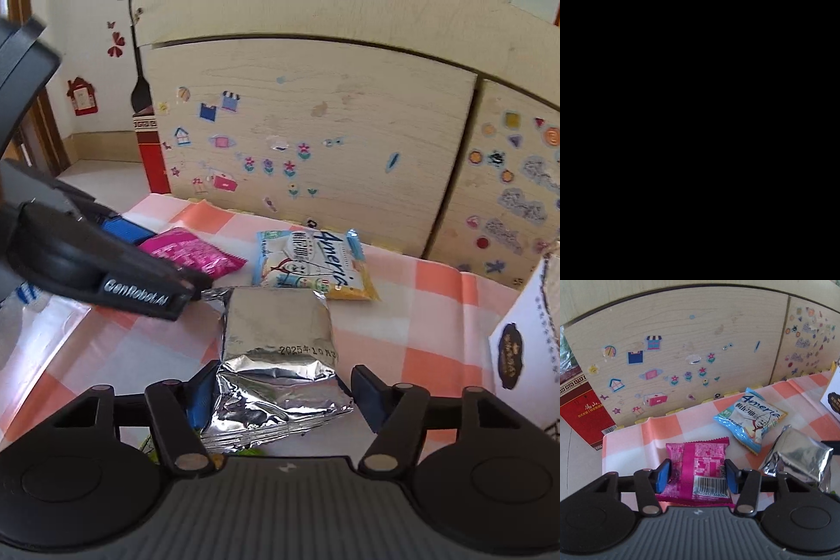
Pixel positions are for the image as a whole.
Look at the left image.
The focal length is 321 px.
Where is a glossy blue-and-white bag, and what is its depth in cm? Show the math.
Position in the image: (314, 265)
Edges: (254, 259), (365, 266)
Span in the image = sqrt((365 - 254)**2 + (266 - 259)**2) = 111 px
Real span ~ 7.7 cm
Distance = focal length * real span / span in the image = 321 * 7.7 / 111 = 22.3 cm
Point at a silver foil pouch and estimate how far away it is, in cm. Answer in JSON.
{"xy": [275, 345], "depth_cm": 12.5}
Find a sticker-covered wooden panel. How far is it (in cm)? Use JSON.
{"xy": [318, 142], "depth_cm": 21.9}
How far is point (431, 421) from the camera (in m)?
0.080
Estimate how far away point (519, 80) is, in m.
0.124
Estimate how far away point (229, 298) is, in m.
0.144
